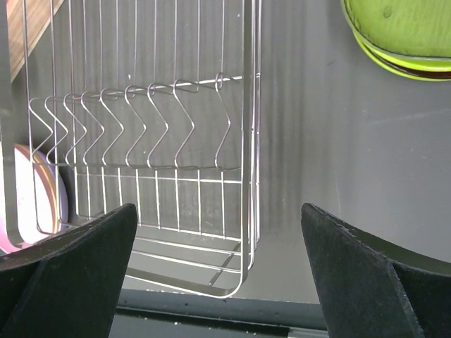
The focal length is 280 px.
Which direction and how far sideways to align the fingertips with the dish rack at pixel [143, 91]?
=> 0.106 m to the left or so.
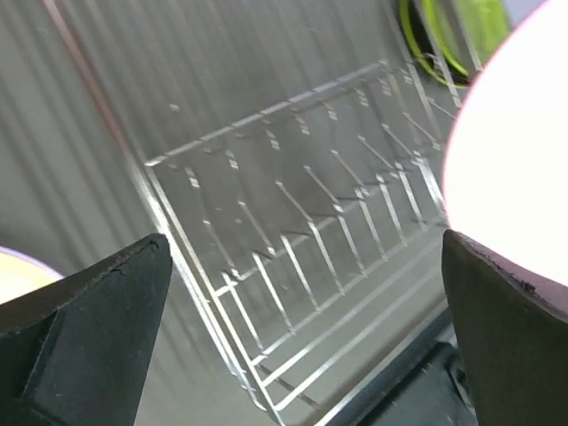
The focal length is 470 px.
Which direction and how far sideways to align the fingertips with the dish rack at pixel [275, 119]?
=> 0.027 m to the left or so.
